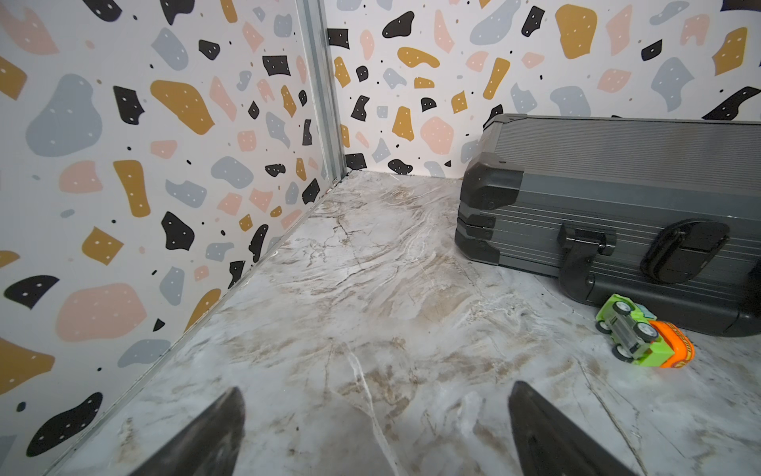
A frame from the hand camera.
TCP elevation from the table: 10.5 cm.
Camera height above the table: 20.3 cm.
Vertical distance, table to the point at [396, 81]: 13.2 cm.
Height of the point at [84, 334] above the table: 2.6 cm.
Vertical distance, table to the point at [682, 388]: 0.0 cm.
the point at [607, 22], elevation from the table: 18.3 cm.
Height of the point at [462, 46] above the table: 17.1 cm.
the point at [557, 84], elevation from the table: 12.1 cm.
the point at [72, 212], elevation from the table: 11.2 cm.
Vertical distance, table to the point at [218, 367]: 0.0 cm.
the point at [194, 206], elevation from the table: 6.7 cm.
